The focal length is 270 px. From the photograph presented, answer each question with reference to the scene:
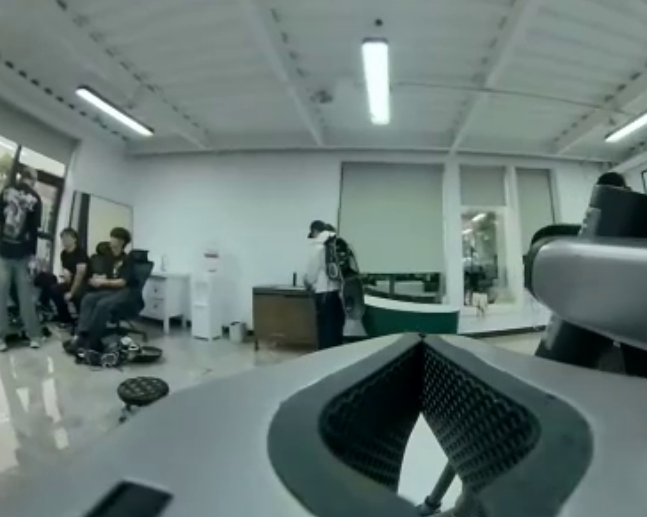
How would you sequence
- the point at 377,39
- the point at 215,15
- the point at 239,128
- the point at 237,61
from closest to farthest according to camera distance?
the point at 377,39 < the point at 215,15 < the point at 237,61 < the point at 239,128

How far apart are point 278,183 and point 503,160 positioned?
352.9 centimetres

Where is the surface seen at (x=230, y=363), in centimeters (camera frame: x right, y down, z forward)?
(-100.1, 109.4, 293.4)

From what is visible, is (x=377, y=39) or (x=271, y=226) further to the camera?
(x=271, y=226)

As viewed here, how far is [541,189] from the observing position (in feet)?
10.534

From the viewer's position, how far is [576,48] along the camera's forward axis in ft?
3.751

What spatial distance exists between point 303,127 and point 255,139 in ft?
2.731

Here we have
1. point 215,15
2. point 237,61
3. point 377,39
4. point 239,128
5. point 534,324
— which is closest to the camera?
point 377,39

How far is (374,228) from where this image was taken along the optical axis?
3.880m

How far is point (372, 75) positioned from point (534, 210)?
3.314m

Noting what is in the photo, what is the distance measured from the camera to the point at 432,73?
2.067 metres

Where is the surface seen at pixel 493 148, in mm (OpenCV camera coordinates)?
(2406, -1584, 3136)

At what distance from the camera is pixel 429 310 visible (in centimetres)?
297.3

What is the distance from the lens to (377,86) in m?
1.976

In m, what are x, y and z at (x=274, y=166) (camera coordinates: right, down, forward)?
(-0.792, -1.374, 4.102)

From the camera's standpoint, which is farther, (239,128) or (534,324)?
(239,128)

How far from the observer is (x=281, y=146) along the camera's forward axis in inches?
152.73

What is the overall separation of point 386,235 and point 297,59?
2.559 meters

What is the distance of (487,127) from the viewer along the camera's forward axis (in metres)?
2.831

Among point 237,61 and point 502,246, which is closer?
point 237,61

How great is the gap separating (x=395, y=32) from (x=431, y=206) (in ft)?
8.335

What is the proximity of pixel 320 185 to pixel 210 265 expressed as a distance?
1.884 meters

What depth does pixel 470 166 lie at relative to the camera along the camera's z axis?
3.495m
